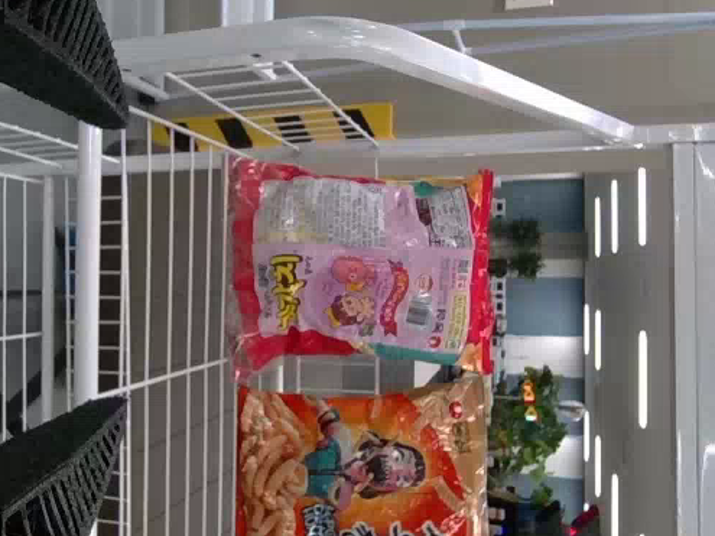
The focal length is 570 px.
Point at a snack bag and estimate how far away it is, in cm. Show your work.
Position in the image: (356, 483)
Opposite edges: (239, 489), (486, 477)
Size in pixels = sqrt((486 - 239)^2 + (489 - 477)^2) = 247 px
Actual size ≈ 20.2 cm
Distance = focal length * actual size / size in pixels = 570 * 20.2 / 247 = 46.6 cm
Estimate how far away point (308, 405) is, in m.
0.485
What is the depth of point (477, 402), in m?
0.472
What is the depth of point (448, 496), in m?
0.458
